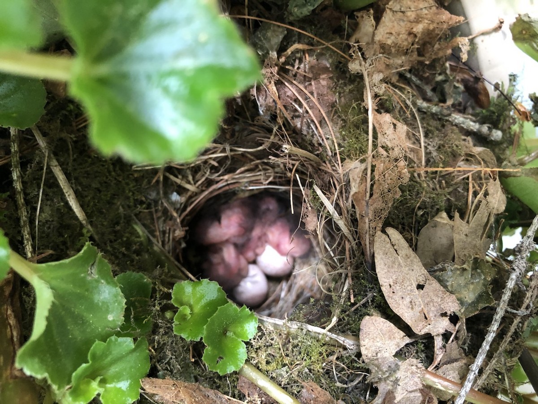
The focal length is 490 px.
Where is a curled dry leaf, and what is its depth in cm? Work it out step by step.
Location: (382, 179)
Edge pixels: (366, 258), (393, 120)
Size in the image = √((393 − 366)² + (258 − 120)²) = 141 px
True size ≈ 5.5 cm
Distance = focal length × true size ÷ size in the image = 490 × 5.5 ÷ 141 = 19.1 cm
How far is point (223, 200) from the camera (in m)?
0.270
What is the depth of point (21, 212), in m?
0.183
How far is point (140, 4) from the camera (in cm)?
11.9
